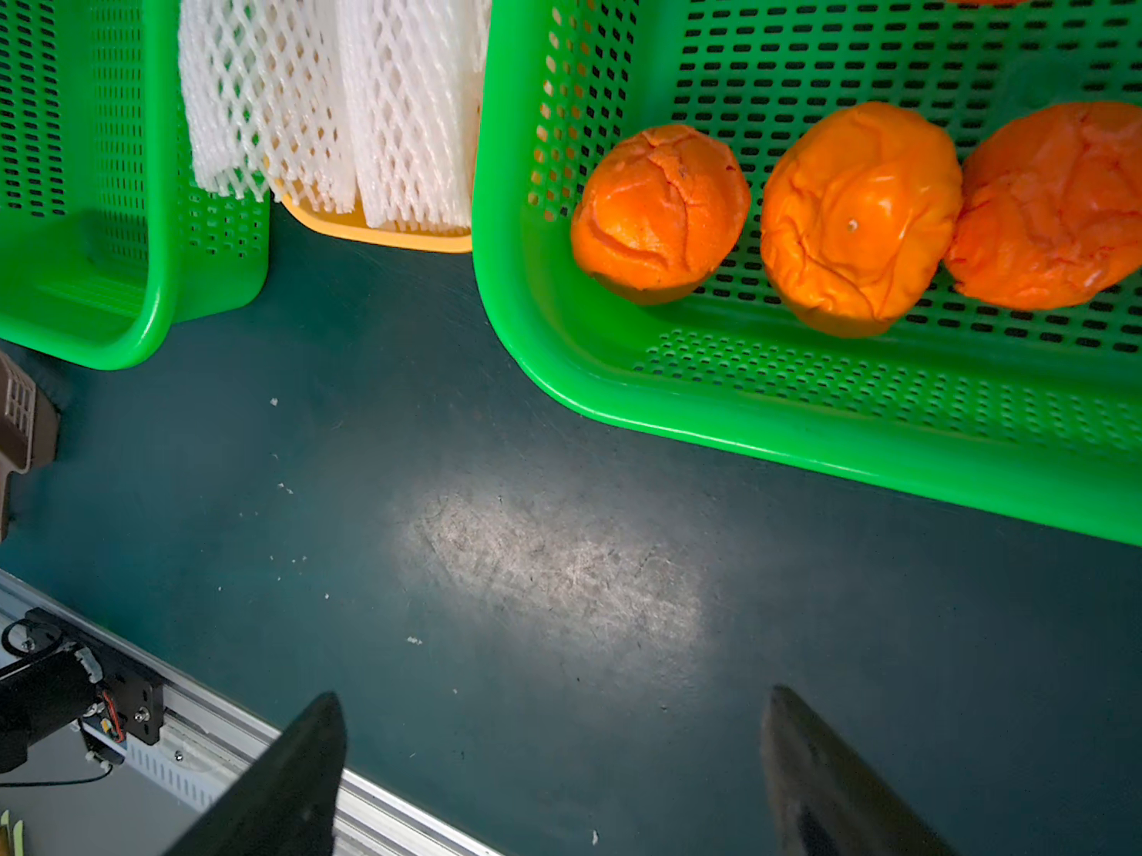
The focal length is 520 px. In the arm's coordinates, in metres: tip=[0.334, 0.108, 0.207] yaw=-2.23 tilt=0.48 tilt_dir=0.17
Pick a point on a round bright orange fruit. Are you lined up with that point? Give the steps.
Round bright orange fruit: at (1076, 178)
Spot straight below the gripper: (678, 483)
Error right in the image: about 0.123 m
Error up in the image: about 0.114 m
Image right, in the arm's axes = (cos(yaw), sin(yaw)) = (cos(-2.23), sin(-2.23)) = (-0.612, -0.790)
Image up, in the arm's axes = (-sin(yaw), cos(yaw)) = (0.790, -0.612)
Move = error right * image right + error up * image up = 0.123 * (-0.612, -0.790) + 0.114 * (0.790, -0.612) = (0.015, -0.167) m
New position = tip + move = (0.334, 0.108) + (0.015, -0.167) = (0.349, -0.059) m
Distance to move = sqrt(0.015^2 + (-0.167)^2) = 0.168 m
Lined up (within 0.02 m)? 0.168 >= 0.02, so no
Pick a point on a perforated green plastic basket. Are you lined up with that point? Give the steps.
Perforated green plastic basket: at (1097, 418)
Spot straight below the gripper: (678, 483)
Error right in the image: about 0.146 m
Error up in the image: about 0.043 m
Image right, in the arm's axes = (cos(yaw), sin(yaw)) = (cos(-2.23), sin(-2.23)) = (-0.612, -0.790)
Image up, in the arm's axes = (-sin(yaw), cos(yaw)) = (0.790, -0.612)
Move = error right * image right + error up * image up = 0.146 * (-0.612, -0.790) + 0.043 * (0.790, -0.612) = (-0.055, -0.142) m
New position = tip + move = (0.334, 0.108) + (-0.055, -0.142) = (0.279, -0.034) m
Distance to move = sqrt((-0.055)^2 + (-0.142)^2) = 0.152 m
Lined up (within 0.02 m)? 0.152 >= 0.02, so no
